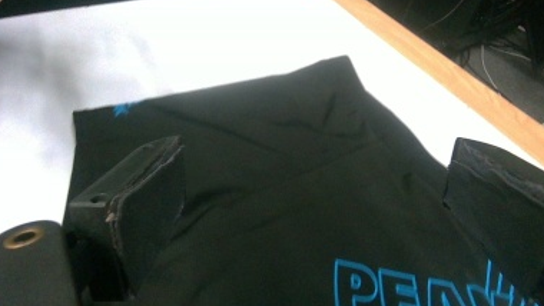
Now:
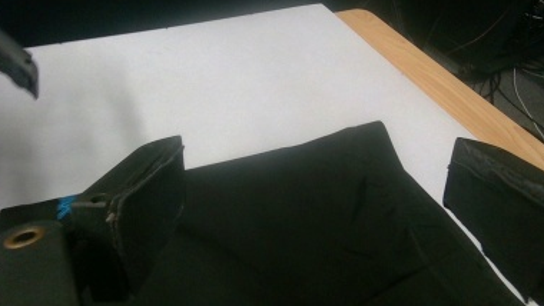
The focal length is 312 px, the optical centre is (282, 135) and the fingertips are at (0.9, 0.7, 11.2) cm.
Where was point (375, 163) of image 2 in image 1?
[343, 85]
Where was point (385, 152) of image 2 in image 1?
[351, 79]
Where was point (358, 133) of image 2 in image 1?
[329, 65]
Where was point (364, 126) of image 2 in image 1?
[334, 59]
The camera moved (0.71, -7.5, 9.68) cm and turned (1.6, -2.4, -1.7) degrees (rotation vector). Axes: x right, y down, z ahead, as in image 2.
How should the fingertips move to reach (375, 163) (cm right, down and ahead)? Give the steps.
Same point in image 1: (343, 85)
Lens distortion: small
With the camera's turn undone = (343, 85) rotated by (-1.6, 2.4, 1.7) degrees = (358, 96)
Shift in y = 96 - 163 = -67 px
Pixels from centre = 96 - 135 = -39 px
Depth = (focal length × move down - pixels from centre × move ahead) / shift = (312 × (-7.5) - (-39) × 9.68) / (-67) = (-2340 - (-377.52)) / (-67) = -1962.48 / (-67) = 29.3 cm
Right of the camera = (x - centre x) × depth / focal length = (375 - 282) × 29.3 / 312 = 8.7 cm
Down from the camera = (y - centre y) × depth / focal length = (163 - 135) × 29.3 / 312 = 2.6 cm
From the fingertips = (right, down, depth) - fingertips = (8.7, 2.6, 29.3) - (0.9, 0.7, 11.2) = (7.8, 1.9, 18.1) cm
Would closing now pinch that exact spot? no
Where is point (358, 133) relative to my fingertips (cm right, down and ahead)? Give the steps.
Same point in image 1: (329, 65)
Lens distortion: small
With the camera's turn undone = (329, 65) rotated by (-1.6, 2.4, 1.7) degrees = (344, 75)
Shift in y = 75 - 133 = -58 px
Pixels from centre = 75 - 135 = -60 px
Depth = (focal length × move down - pixels from centre × move ahead) / shift = (312 × (-7.5) - (-60) × 9.68) / (-58) = (-2340 - (-580.8)) / (-58) = -1759.2 / (-58) = 30.3 cm
Right of the camera = (x - centre x) × depth / focal length = (358 - 282) × 30.3 / 312 = 7.4 cm
Down from the camera = (y - centre y) × depth / focal length = (133 - 135) × 30.3 / 312 = -0.2 cm
From the fingertips = (right, down, depth) - fingertips = (7.4, -0.2, 30.3) - (0.9, 0.7, 11.2) = (6.5, -0.9, 19.1) cm
Would closing now pinch that exact spot? no
